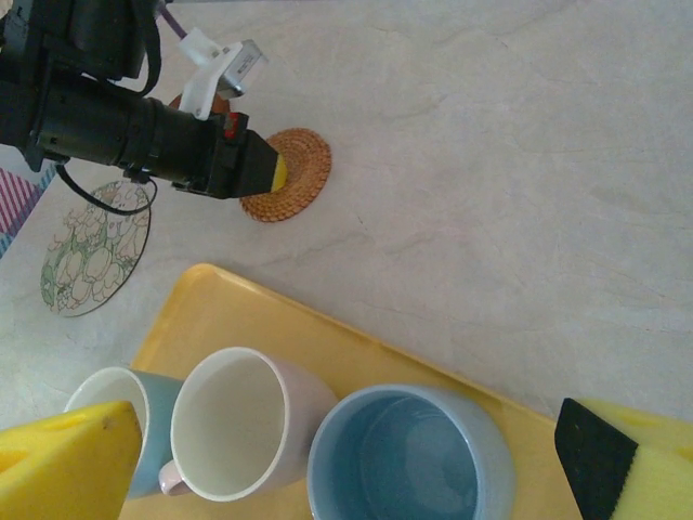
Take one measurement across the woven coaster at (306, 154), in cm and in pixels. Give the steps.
True size: about 10.2 cm
Edge pixels: (269, 221), (310, 130)
Apparent size = sqrt((310 - 269)^2 + (221 - 130)^2) = 100 px
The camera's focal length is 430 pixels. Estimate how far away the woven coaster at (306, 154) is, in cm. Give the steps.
Depth = focal length * true size / apparent size = 430 * 10.2 / 100 = 43.9 cm
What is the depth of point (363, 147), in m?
0.402
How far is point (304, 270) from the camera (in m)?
0.379
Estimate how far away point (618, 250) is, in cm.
28.0
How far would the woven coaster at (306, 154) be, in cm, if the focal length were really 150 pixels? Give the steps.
Depth = focal length * true size / apparent size = 150 * 10.2 / 100 = 15.3 cm
